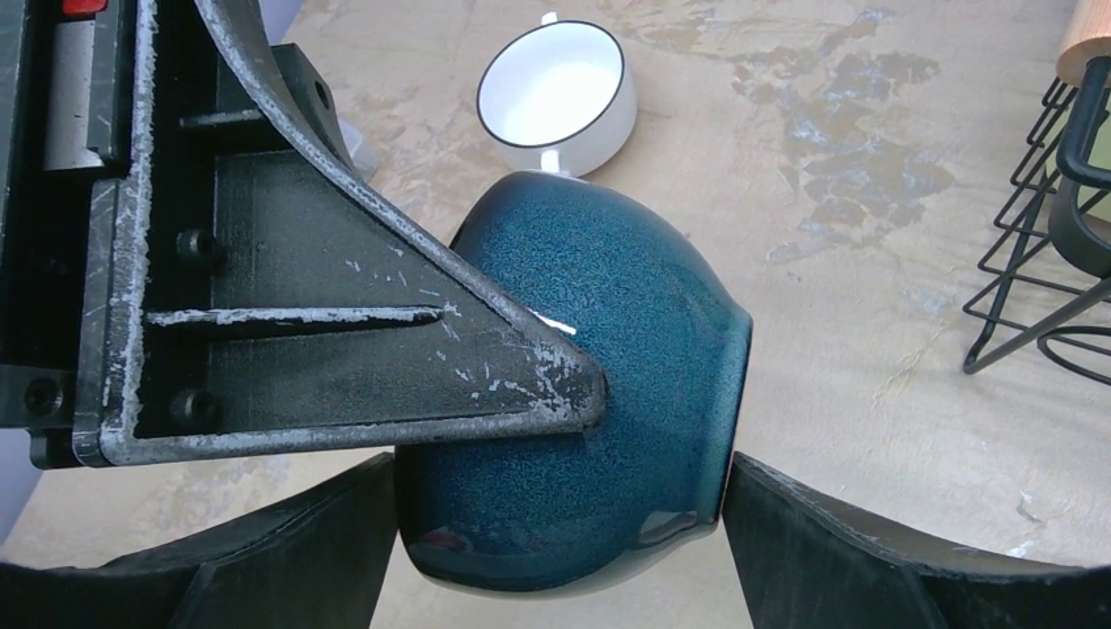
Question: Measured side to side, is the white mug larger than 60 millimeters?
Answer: yes

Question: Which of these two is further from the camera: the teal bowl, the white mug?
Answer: the white mug

